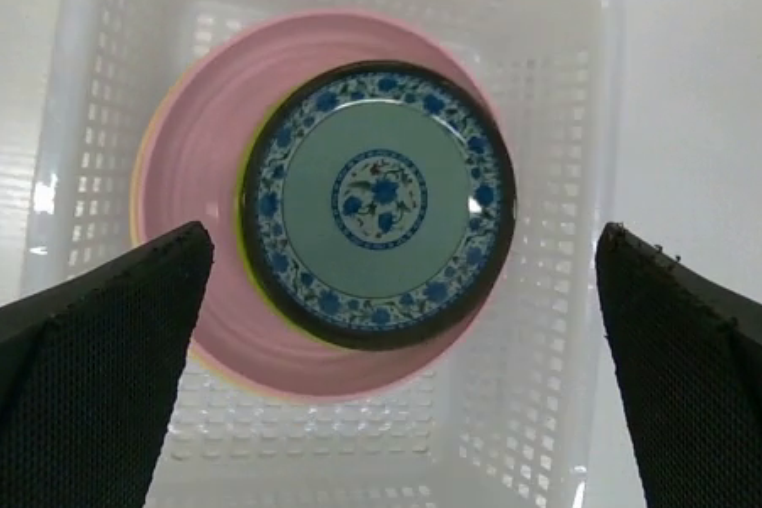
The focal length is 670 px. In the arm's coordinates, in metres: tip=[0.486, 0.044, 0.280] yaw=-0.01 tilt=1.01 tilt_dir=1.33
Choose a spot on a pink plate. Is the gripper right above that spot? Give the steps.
Pink plate: at (198, 162)
Going straight down, the gripper lands at: (284, 223)
Error right in the image ≈ -0.042 m
Error up in the image ≈ 0.029 m
Image right, in the arm's axes = (cos(yaw), sin(yaw)) = (cos(-0.01), sin(-0.01)) = (1.000, -0.010)
Image up, in the arm's axes = (-sin(yaw), cos(yaw)) = (0.010, 1.000)
Move = error right · image right + error up · image up = -0.042 · (1.000, -0.010) + 0.029 · (0.010, 1.000) = (-0.042, 0.029) m
Target = tip + move = (0.486, 0.044) + (-0.042, 0.029) = (0.444, 0.073) m
Length of the move = √((-0.042)² + 0.029²) = 0.051 m
Lined up (within 0.02 m)? 0.051 ≥ 0.02, so no
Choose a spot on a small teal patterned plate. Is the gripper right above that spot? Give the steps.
Small teal patterned plate: at (377, 205)
Going straight down, the gripper lands at: (284, 223)
Error right in the image ≈ 0.049 m
Error up in the image ≈ 0.010 m
Image right, in the arm's axes = (cos(yaw), sin(yaw)) = (cos(-0.01), sin(-0.01)) = (1.000, -0.010)
Image up, in the arm's axes = (-sin(yaw), cos(yaw)) = (0.010, 1.000)
Move = error right · image right + error up · image up = 0.049 · (1.000, -0.010) + 0.010 · (0.010, 1.000) = (0.049, 0.010) m
Target = tip + move = (0.486, 0.044) + (0.049, 0.010) = (0.535, 0.054) m
Length of the move = √(0.049² + 0.010²) = 0.050 m
Lined up (within 0.02 m)? 0.050 ≥ 0.02, so no
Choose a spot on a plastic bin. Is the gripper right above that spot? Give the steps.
Plastic bin: at (570, 70)
Going straight down, the gripper lands at: (284, 223)
Error right in the image ≈ 0.149 m
Error up in the image ≈ 0.085 m
Image right, in the arm's axes = (cos(yaw), sin(yaw)) = (cos(-0.01), sin(-0.01)) = (1.000, -0.010)
Image up, in the arm's axes = (-sin(yaw), cos(yaw)) = (0.010, 1.000)
Move = error right · image right + error up · image up = 0.149 · (1.000, -0.010) + 0.085 · (0.010, 1.000) = (0.150, 0.084) m
Target = tip + move = (0.486, 0.044) + (0.150, 0.084) = (0.636, 0.128) m
Length of the move = √(0.150² + 0.084²) = 0.172 m
Lined up (within 0.02 m)? 0.172 ≥ 0.02, so no
